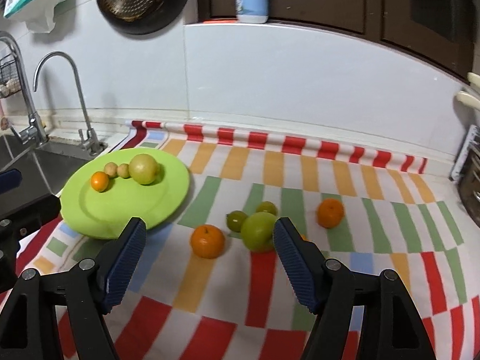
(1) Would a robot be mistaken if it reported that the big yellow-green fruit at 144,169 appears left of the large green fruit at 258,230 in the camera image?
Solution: no
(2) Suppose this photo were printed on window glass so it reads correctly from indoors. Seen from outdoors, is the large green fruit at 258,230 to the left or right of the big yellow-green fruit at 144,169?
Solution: left
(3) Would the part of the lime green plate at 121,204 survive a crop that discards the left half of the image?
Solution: no
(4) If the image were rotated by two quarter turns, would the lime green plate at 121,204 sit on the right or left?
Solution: right
